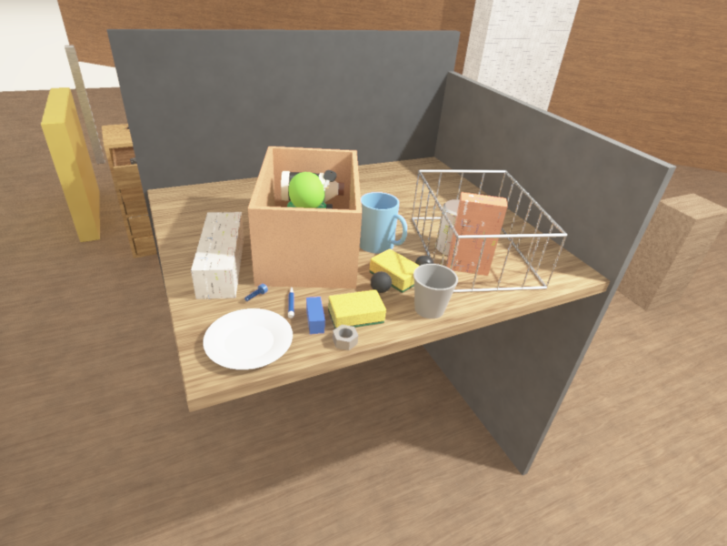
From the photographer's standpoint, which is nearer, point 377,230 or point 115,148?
point 377,230

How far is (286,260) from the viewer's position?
880 mm

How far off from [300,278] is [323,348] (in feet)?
0.577

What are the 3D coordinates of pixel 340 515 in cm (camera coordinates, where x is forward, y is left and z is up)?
(129.8, 6.5, -67.6)

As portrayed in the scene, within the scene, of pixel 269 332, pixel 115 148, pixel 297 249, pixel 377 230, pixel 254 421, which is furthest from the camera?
pixel 115 148

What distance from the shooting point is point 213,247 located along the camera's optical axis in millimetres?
890

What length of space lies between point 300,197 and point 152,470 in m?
0.980

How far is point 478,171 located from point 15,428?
1577 mm

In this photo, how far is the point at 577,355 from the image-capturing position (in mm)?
1138

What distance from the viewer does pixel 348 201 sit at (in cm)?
113.6

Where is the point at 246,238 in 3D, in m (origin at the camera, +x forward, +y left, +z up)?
(1.049, 0.264, 0.077)

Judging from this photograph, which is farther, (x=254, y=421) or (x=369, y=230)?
(x=254, y=421)

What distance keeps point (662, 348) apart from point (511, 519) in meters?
1.124

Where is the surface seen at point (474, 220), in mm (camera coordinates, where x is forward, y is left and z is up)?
(926, -222, 104)

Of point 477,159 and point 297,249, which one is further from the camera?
point 477,159

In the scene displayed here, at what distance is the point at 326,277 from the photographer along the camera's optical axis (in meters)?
0.907

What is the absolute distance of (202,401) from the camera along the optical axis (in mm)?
696

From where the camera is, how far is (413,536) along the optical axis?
126.5 cm

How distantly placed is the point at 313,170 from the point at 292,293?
0.343 metres

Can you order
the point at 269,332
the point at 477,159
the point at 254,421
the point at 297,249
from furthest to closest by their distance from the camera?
the point at 254,421 > the point at 477,159 > the point at 297,249 > the point at 269,332

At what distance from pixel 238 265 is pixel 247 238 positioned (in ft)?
0.428

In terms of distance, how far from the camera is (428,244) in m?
1.041

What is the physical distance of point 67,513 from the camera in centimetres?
125.1
